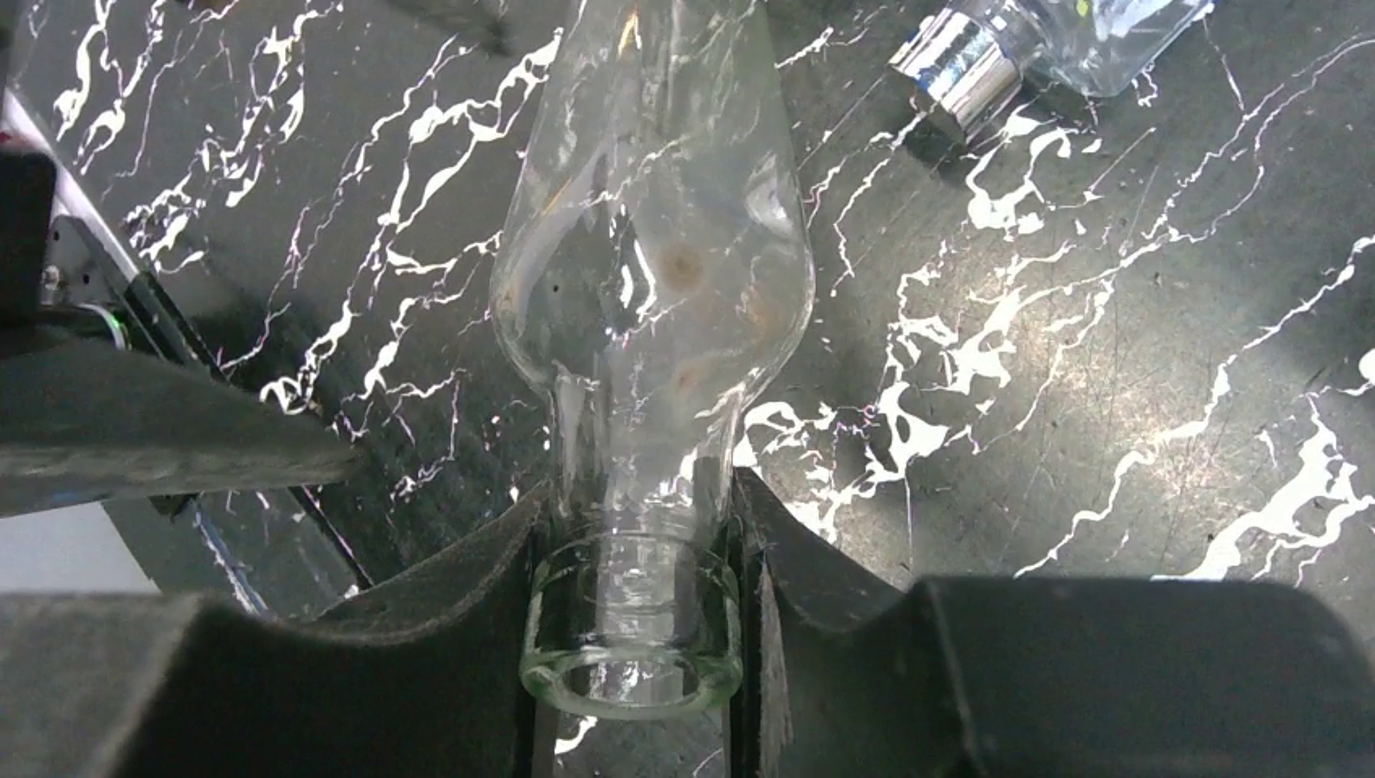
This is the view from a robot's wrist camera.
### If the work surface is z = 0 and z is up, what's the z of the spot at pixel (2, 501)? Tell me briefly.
Relative to the work surface, the height of the spot at pixel (2, 501) is 19.6 cm.

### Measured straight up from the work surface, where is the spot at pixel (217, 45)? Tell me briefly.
The spot at pixel (217, 45) is 0.0 cm above the work surface.

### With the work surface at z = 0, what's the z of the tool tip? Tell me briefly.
The fingertips are 13.1 cm off the work surface.

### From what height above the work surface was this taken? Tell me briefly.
The lens's height over the work surface is 26.7 cm.

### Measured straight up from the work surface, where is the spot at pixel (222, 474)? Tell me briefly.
The spot at pixel (222, 474) is 16.8 cm above the work surface.

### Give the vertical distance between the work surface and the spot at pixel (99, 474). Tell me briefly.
Measured up from the work surface, the spot at pixel (99, 474) is at 18.6 cm.

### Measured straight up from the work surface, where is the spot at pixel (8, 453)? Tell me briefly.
Measured up from the work surface, the spot at pixel (8, 453) is at 19.7 cm.

